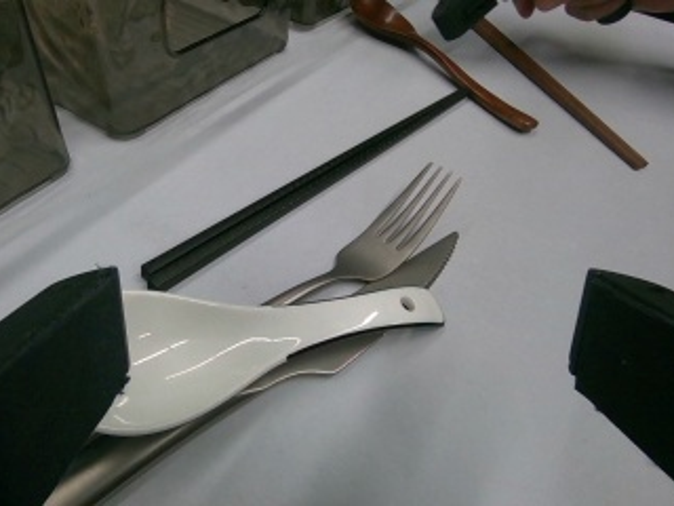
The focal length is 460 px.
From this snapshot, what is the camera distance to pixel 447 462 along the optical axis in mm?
145

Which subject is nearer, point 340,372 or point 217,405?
point 217,405

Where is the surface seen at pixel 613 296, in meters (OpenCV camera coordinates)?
(0.045, 0.007, 0.077)

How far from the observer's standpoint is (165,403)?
0.394 feet

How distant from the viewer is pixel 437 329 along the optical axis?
178mm

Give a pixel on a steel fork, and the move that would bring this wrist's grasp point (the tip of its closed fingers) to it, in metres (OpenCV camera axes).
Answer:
[392,235], offset (0.022, -0.016, 0.092)

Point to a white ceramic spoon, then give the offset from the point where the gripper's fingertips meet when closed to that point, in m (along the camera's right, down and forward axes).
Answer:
[230,344], offset (-0.035, 0.021, 0.025)

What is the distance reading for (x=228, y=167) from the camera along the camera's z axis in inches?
8.63

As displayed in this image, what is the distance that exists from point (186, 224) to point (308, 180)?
0.06 meters

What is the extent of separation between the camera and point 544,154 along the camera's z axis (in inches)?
10.76

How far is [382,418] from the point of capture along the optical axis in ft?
0.49

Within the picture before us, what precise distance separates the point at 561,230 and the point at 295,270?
135 millimetres

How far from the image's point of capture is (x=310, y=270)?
186 millimetres

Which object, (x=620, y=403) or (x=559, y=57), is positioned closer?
(x=620, y=403)

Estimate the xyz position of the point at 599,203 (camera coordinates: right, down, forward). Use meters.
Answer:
(0.139, -0.026, 0.251)

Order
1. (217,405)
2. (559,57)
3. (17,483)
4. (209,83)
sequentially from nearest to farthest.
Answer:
(17,483) < (217,405) < (209,83) < (559,57)

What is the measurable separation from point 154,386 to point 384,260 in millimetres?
104

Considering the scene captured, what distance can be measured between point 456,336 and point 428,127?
142 millimetres

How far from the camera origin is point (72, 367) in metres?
0.07
